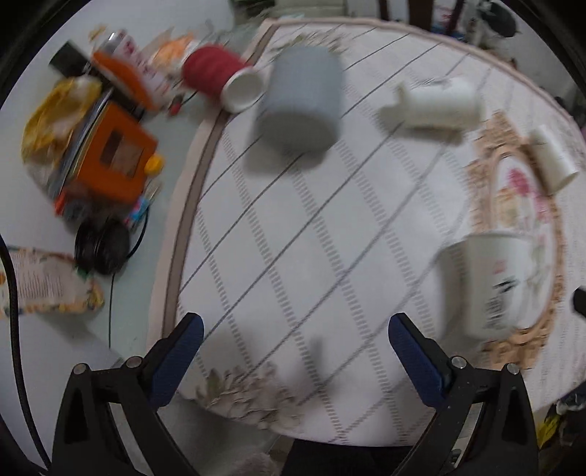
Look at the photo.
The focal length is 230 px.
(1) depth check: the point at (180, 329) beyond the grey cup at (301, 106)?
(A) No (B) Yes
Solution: (A)
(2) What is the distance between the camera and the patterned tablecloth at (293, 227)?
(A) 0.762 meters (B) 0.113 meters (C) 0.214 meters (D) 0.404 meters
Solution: (C)
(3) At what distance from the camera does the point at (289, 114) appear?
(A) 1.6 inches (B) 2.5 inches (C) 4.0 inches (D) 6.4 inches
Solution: (D)
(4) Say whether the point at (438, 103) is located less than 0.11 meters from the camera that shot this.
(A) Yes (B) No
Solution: (B)
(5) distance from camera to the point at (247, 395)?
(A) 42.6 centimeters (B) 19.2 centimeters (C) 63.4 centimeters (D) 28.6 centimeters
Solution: (B)
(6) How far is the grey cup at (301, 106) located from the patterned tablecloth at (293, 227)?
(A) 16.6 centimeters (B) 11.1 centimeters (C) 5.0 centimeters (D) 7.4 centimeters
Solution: (B)
